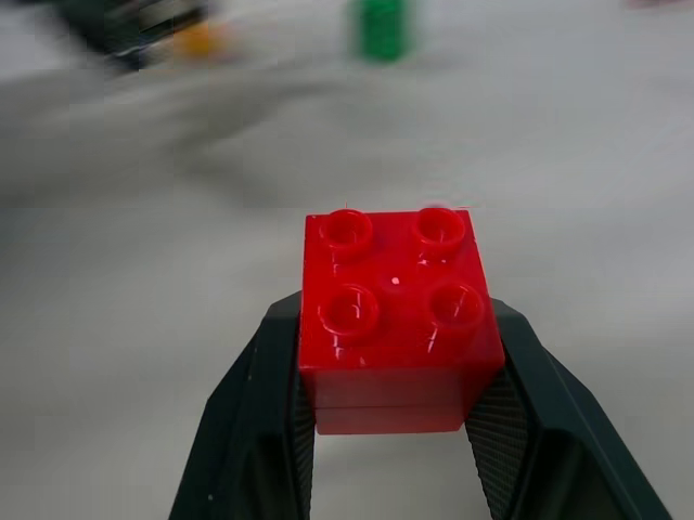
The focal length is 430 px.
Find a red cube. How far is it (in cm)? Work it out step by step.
Position in the image: (401, 351)
Opposite edges: (301, 322), (495, 319)
Span in the image = √((495 - 301)² + (322 - 319)²) = 194 px
Real span ≈ 3.1 cm
Depth = focal length · real span / span in the image = 430 · 3.1 / 194 = 6.9 cm
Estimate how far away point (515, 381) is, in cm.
6.5
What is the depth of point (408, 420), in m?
0.08
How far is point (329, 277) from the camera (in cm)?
7.4
